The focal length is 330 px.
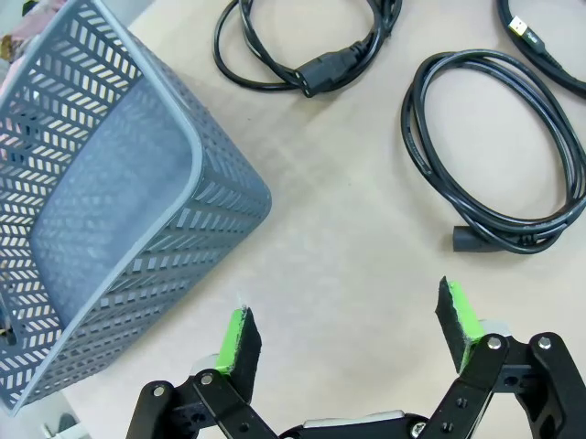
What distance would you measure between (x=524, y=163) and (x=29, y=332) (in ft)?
1.58

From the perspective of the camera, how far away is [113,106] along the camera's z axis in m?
0.30

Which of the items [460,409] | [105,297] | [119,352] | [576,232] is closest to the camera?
[460,409]

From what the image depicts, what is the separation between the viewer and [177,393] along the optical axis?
91 millimetres

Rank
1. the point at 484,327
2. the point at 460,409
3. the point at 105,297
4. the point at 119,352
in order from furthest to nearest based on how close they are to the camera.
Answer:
1. the point at 119,352
2. the point at 105,297
3. the point at 484,327
4. the point at 460,409

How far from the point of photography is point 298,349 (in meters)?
0.24

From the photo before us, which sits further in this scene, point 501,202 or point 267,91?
point 267,91

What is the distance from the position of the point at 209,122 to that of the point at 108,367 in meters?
0.27

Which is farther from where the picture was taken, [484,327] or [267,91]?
[267,91]

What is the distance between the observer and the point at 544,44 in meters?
0.18

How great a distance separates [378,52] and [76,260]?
1.170 ft

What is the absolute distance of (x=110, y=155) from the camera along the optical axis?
0.29 m

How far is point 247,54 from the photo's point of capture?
26.8cm

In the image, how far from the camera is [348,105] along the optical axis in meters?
0.24

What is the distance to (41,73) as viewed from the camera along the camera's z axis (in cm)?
20.5

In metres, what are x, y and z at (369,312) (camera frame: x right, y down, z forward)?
(0.054, 0.063, 0.232)

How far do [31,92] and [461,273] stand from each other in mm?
384

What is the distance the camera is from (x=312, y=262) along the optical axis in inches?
9.61

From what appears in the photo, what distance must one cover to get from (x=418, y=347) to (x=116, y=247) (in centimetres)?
27.9

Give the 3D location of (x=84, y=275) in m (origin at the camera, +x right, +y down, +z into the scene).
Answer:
(-0.221, 0.053, 0.298)

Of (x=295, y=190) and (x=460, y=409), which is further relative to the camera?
(x=295, y=190)

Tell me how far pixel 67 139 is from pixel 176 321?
221 millimetres

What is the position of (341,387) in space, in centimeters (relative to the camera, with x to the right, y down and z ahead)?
(3.5, 12.4, 23.3)
